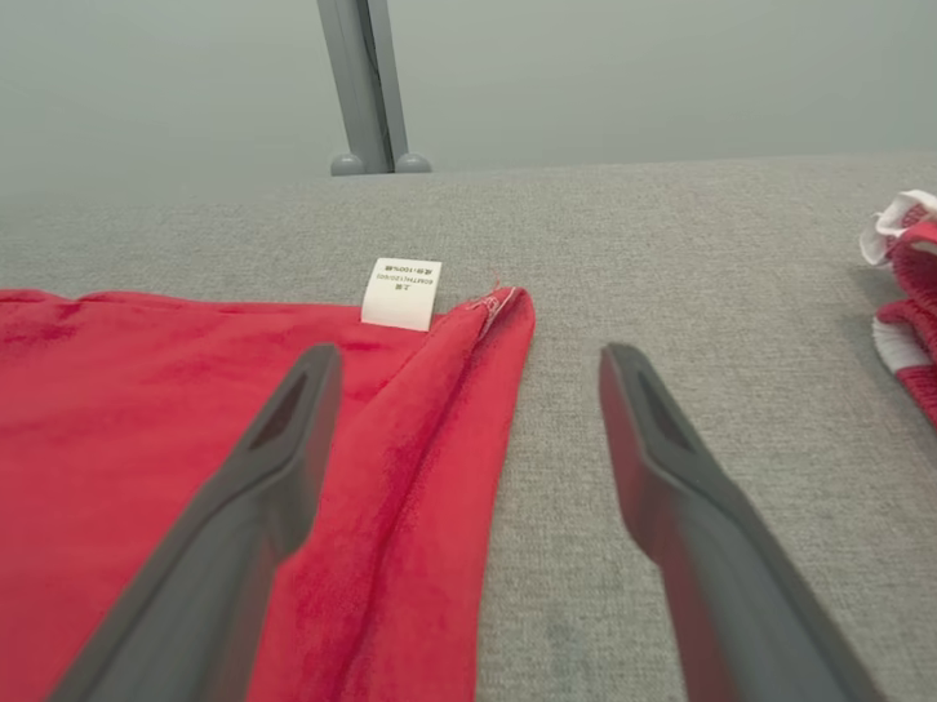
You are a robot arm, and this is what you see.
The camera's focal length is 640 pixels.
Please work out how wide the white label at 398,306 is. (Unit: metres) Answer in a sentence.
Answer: To grasp the white label at 398,306, the gripper must open about 0.025 m.
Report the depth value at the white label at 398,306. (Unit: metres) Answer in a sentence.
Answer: From the viewpoint of this photo, the white label at 398,306 is 0.232 m away.
